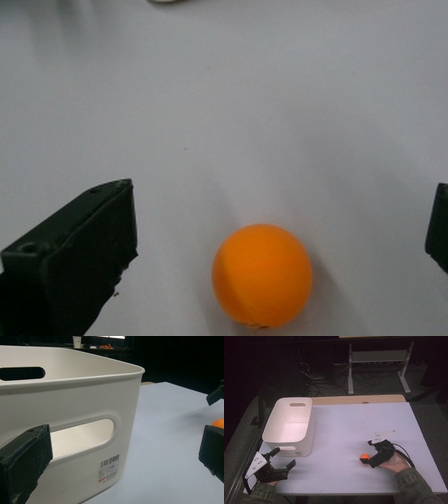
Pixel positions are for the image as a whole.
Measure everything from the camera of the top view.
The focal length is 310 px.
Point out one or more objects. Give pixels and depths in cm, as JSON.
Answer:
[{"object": "orange ball", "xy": [262, 276], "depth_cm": 10.7}]

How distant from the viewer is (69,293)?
6.4 centimetres

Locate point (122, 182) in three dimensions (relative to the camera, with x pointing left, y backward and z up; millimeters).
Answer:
(29, -89, -4)

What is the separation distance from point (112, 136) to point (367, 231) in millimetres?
162

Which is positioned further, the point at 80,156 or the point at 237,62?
the point at 237,62

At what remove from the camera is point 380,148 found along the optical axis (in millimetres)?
167

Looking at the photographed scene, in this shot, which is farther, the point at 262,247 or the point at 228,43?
the point at 228,43

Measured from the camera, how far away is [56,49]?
26.6cm

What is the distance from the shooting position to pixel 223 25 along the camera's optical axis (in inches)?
10.01

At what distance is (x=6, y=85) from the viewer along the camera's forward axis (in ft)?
0.812

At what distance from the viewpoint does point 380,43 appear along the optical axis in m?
0.215

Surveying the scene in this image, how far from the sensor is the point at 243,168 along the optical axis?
0.573ft

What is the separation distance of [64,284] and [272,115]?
0.155 metres

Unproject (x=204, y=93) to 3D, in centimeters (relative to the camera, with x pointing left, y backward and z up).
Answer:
(1.3, -21.3, 5.2)

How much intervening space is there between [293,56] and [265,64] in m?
0.022

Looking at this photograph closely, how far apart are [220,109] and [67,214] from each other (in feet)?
0.466

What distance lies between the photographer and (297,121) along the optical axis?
187 millimetres

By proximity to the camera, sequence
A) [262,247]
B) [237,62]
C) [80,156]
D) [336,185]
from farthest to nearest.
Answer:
[237,62], [80,156], [336,185], [262,247]
